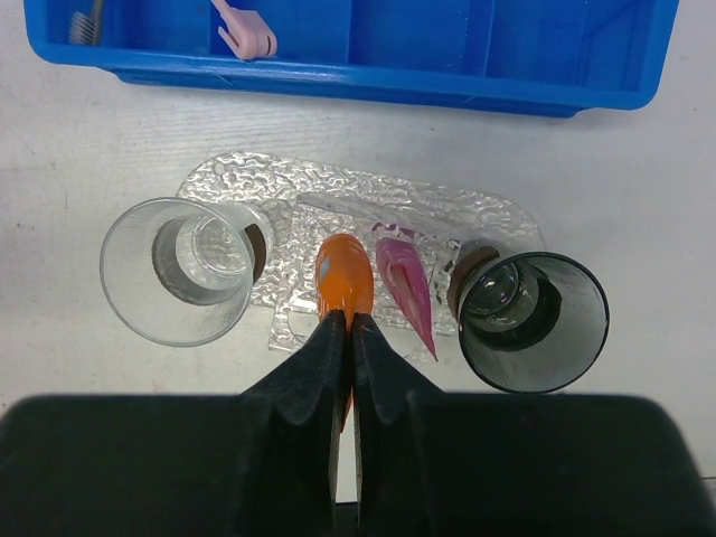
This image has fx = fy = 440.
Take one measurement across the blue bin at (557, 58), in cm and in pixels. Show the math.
Actual size ≈ 33.9 cm
Opposite edges: (44, 58), (663, 58)
Apparent size = 663 − 44 = 619 px
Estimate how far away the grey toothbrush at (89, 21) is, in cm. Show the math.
Actual size ≈ 1.6 cm
Opposite edges: (72, 20), (101, 23)
Apparent size = √((101 − 72)² + (23 − 20)²) = 29 px
Depth = focal length × actual size ÷ apparent size = 440 × 1.6 ÷ 29 = 24.3 cm
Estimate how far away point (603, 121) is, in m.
0.325
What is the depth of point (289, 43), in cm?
30.9
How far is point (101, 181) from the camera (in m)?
0.336
